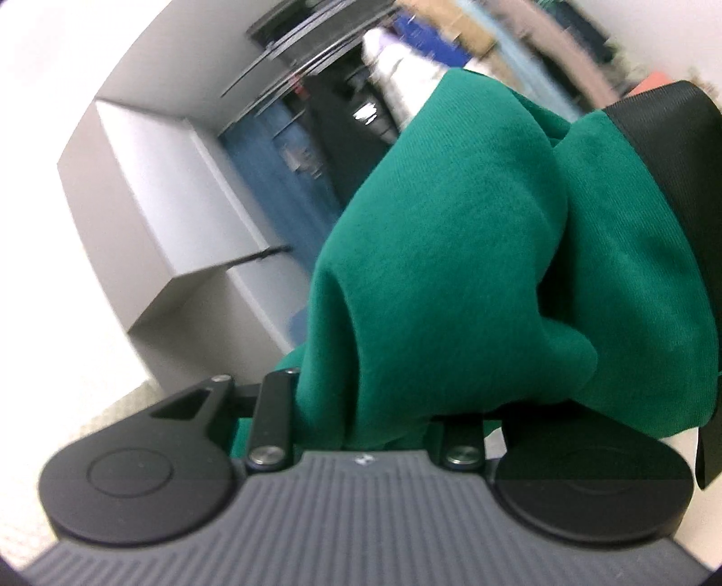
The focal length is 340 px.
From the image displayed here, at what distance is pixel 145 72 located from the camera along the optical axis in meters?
1.13

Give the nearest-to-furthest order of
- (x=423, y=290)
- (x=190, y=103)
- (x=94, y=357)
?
1. (x=423, y=290)
2. (x=94, y=357)
3. (x=190, y=103)

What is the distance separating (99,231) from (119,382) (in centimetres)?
65.4

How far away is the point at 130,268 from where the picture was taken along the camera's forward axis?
112.9 centimetres

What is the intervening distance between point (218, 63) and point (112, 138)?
734mm

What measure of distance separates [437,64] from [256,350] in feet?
4.66

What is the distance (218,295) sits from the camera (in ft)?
4.85

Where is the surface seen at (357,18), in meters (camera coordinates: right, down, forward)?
(-0.052, -1.315, 1.280)

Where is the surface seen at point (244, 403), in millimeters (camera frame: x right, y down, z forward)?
(-32, 31, 80)

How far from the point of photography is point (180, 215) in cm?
128.4

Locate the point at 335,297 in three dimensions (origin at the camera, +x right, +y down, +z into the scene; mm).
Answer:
(-6, 2, 67)

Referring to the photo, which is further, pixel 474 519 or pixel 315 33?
pixel 315 33

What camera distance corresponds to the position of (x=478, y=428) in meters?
0.06

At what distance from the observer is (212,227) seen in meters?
1.45

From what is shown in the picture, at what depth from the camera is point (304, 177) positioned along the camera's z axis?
6.764 ft

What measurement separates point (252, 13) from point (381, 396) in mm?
1865

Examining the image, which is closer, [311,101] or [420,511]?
[420,511]

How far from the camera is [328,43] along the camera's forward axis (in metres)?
1.36

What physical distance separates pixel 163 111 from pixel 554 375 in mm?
2128

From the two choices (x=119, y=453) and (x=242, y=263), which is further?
(x=242, y=263)

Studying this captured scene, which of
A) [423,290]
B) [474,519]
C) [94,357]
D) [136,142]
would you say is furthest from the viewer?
[136,142]

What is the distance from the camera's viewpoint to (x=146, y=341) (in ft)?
4.13

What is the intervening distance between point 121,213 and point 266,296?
0.79 meters
